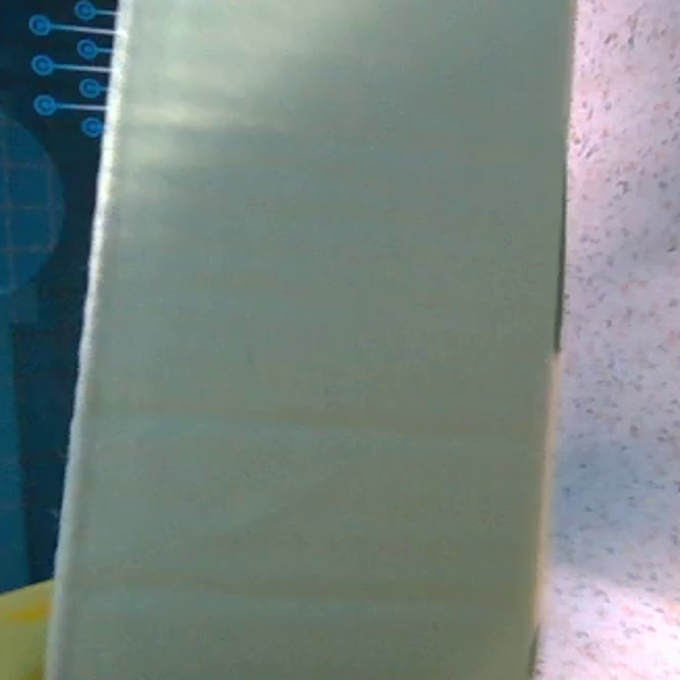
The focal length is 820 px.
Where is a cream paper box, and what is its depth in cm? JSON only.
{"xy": [304, 516], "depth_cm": 6.6}
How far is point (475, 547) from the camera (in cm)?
6.8
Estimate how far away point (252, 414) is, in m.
0.066
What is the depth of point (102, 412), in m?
0.065
